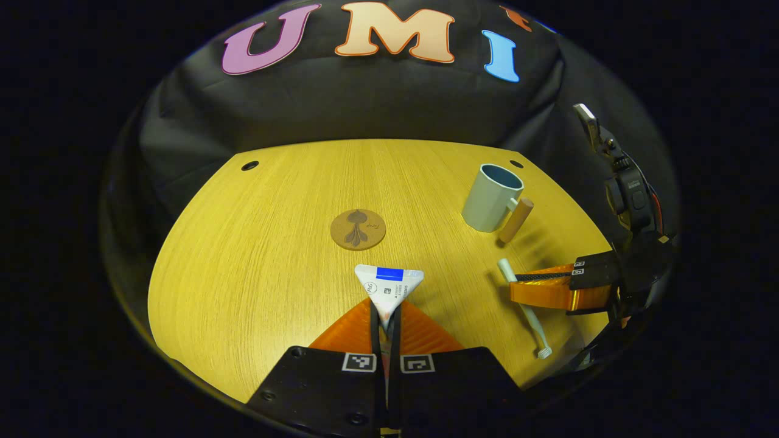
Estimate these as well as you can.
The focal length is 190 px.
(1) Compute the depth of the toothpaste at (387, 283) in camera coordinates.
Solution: 0.139 meters.
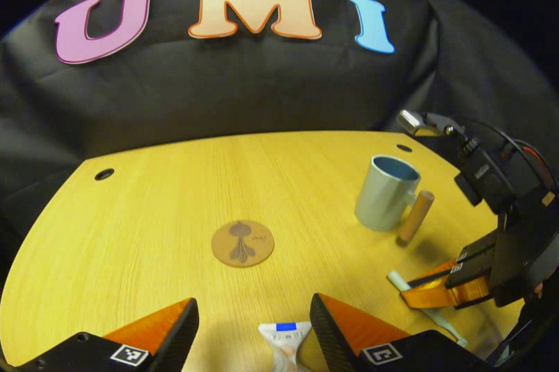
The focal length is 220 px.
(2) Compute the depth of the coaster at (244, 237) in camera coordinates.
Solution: 0.286 meters.
